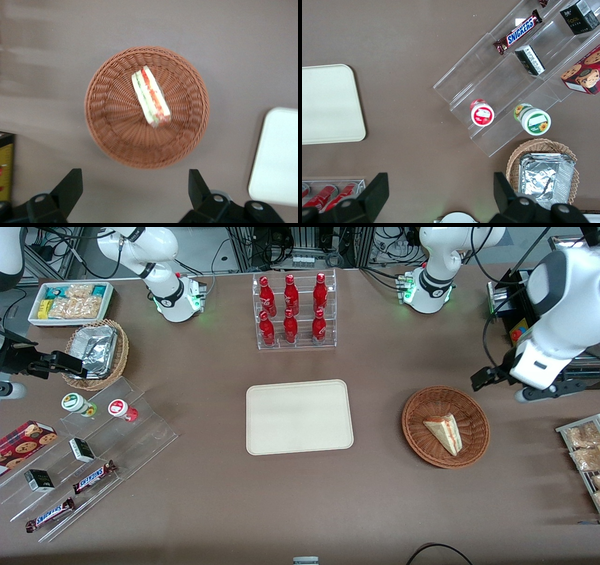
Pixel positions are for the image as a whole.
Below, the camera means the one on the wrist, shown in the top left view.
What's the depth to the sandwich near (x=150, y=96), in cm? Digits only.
37.3
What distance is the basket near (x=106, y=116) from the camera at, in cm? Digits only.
47.4
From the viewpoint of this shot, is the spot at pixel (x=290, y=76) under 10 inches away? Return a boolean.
False
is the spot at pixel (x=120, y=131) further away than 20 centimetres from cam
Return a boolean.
True
